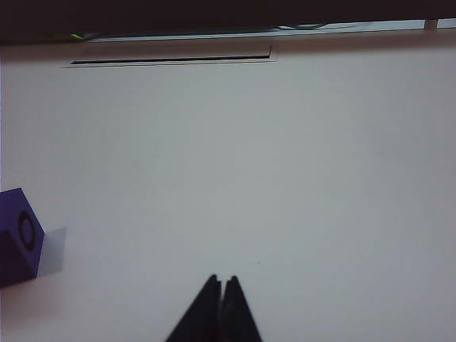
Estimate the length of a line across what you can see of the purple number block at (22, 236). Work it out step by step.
True size ~ 7.0 cm
Endpoints: (22, 189), (22, 282)
Apparent size = 282 - 189 = 93 px
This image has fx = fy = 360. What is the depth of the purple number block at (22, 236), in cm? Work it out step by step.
Depth = focal length * true size / apparent size = 360 * 7.0 / 93 = 27.1 cm
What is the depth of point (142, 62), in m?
0.660
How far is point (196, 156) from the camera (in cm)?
39.5
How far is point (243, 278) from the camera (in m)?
0.261
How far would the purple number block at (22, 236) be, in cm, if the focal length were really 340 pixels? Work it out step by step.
Depth = focal length * true size / apparent size = 340 * 7.0 / 93 = 25.6 cm
